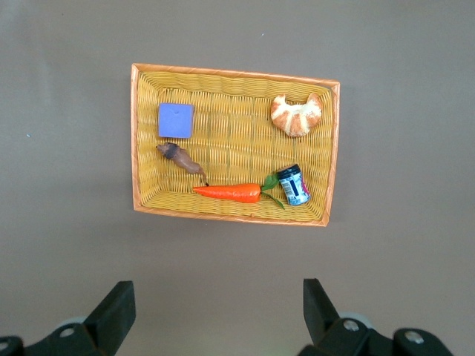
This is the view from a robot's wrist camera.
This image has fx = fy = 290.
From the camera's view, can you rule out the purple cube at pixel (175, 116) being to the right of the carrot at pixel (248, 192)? yes
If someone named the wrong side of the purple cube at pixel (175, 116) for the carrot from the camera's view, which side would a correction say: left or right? right
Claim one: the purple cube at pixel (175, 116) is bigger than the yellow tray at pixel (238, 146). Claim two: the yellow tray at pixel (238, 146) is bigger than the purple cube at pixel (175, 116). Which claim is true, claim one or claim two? claim two
